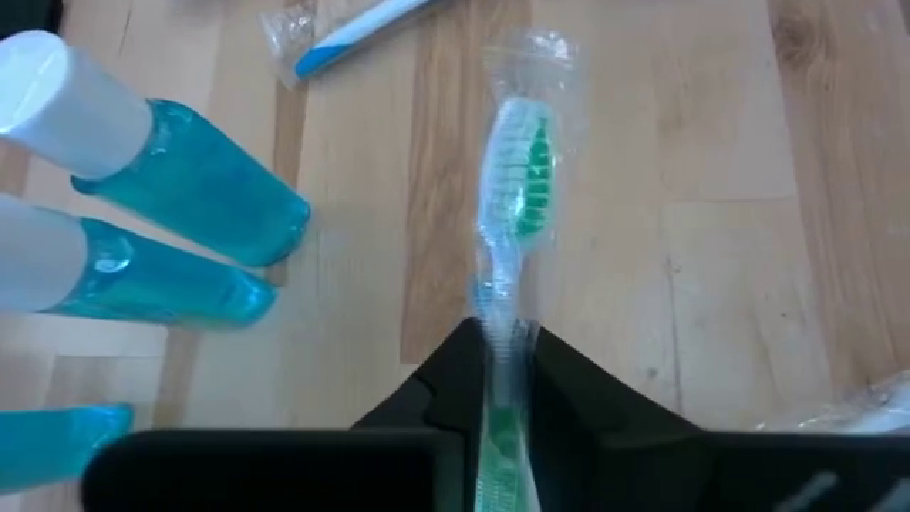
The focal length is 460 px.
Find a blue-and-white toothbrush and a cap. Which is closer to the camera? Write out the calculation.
Blue-and-white toothbrush: at (314, 59), depth ≈ 17.9 cm
Cap: at (74, 115), depth ≈ 8.8 cm
Compare the depths: 8.8 < 17.9
Answer: cap
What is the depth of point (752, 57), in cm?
16.7
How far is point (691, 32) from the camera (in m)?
0.172
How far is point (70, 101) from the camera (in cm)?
8.7
